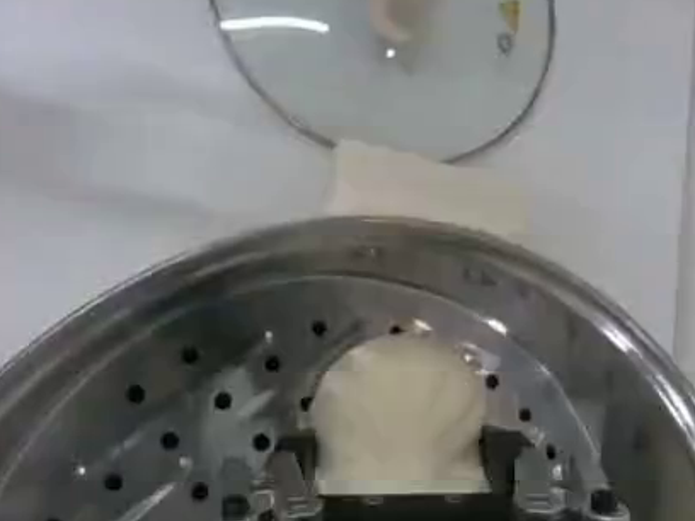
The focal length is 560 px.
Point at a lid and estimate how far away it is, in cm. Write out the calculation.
Location: (401, 68)
Edge pixels: (244, 74), (544, 74)
Size in pixels = 544 − 244 = 300 px
Real size ≈ 24.2 cm
Distance from the camera = focal length × real size ÷ size in pixels = 560 × 24.2 ÷ 300 = 45.2 cm
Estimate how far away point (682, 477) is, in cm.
21.4
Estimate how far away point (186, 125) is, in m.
0.379
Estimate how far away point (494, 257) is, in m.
0.189
